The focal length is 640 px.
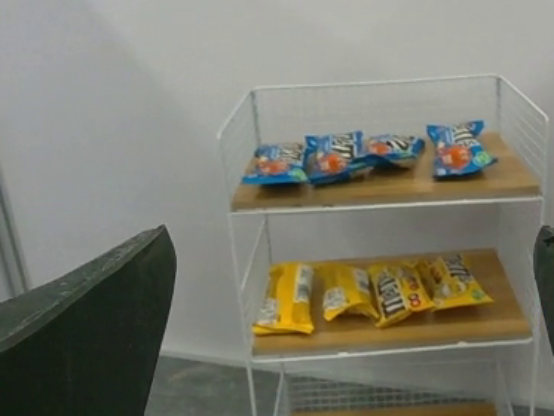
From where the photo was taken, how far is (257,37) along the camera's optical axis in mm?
878

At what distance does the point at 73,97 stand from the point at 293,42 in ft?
1.260

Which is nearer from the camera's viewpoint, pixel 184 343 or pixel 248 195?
pixel 248 195

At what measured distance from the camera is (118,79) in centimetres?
99.3

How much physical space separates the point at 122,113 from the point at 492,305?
2.054 feet

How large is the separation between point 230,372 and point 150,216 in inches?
11.10

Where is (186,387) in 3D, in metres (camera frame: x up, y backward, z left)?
(-0.278, -1.045, 0.136)

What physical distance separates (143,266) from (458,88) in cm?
70.1

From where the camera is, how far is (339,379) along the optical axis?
3.321 ft

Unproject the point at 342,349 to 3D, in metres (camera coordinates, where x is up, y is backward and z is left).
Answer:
(-0.145, -0.667, -0.069)

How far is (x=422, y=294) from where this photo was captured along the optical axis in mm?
681

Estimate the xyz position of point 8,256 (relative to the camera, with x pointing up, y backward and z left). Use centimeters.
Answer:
(-8.3, -120.3, 46.6)

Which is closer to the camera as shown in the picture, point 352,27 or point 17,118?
point 352,27

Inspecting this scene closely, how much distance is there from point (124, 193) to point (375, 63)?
0.477 m

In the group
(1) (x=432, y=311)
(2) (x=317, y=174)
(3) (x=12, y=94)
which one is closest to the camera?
(2) (x=317, y=174)

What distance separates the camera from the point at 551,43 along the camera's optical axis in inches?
28.68

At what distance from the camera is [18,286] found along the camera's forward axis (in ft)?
4.043

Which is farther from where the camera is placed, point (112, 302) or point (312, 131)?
point (312, 131)

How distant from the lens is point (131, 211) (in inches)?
42.58

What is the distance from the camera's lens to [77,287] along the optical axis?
0.109 meters

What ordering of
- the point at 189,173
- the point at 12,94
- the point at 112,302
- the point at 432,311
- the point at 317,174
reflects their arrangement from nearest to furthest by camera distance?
the point at 112,302 < the point at 317,174 < the point at 432,311 < the point at 189,173 < the point at 12,94

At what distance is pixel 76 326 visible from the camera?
0.104 metres

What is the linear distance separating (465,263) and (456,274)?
0.054m
